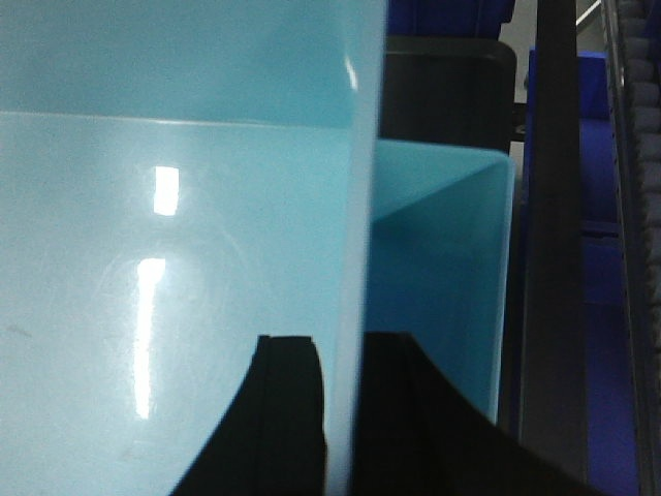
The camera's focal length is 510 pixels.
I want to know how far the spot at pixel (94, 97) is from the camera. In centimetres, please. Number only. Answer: 22
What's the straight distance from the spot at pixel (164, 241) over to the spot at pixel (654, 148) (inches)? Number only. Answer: 19
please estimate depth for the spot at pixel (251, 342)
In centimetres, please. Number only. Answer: 21
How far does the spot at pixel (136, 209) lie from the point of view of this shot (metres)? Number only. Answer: 0.21
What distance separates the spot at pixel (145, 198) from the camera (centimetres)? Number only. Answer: 21
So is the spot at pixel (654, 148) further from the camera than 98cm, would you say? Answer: No
